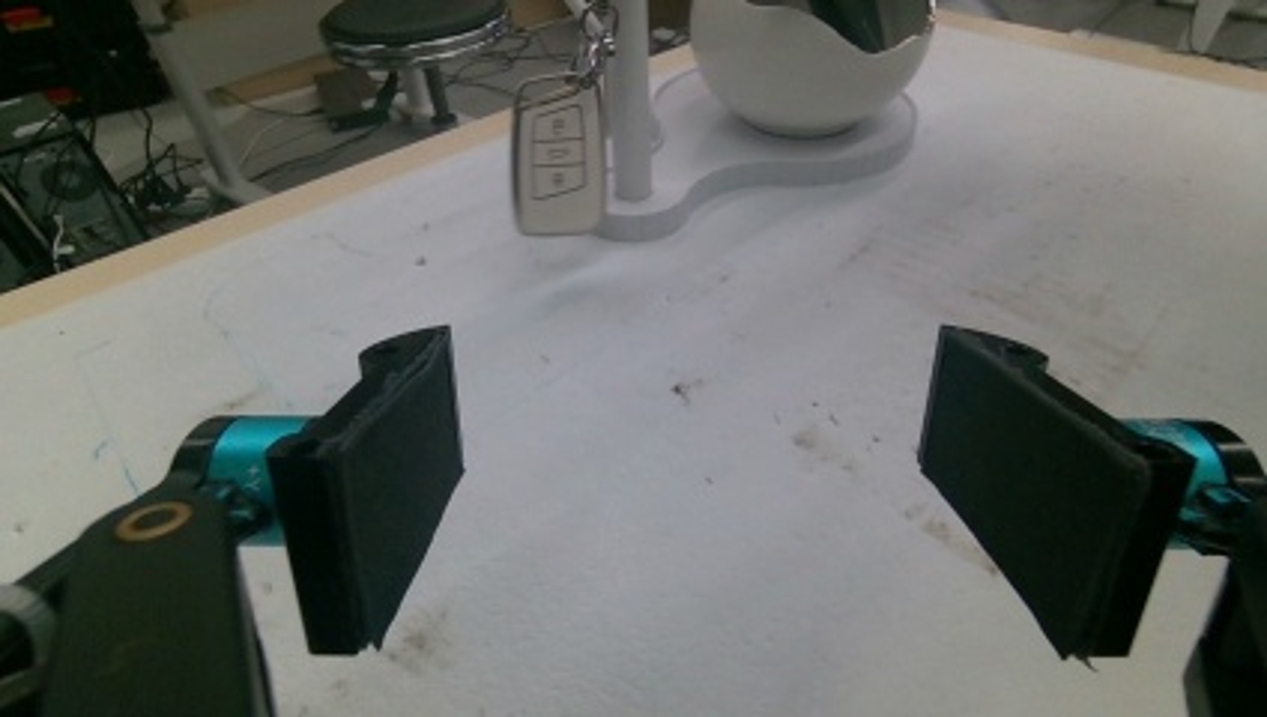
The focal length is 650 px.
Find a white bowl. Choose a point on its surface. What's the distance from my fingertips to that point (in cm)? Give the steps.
Where the fingertips would meet: pixel (689, 401), depth ≈ 11.4 cm
White bowl: pixel (784, 70), depth ≈ 33.7 cm
Forward = object depth - fingertip depth = 33.7 - 11.4 = 22.3 cm
Right of the fingertips ≈ 6.9 cm
Down from the fingertips ≈ -15.8 cm
Distance = √(forward² + right² + down²) = √(22.3² + 6.9² + (-15.8)²) = 28.2 cm
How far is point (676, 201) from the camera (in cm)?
33.6
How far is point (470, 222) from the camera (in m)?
0.352
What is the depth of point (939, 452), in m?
0.104
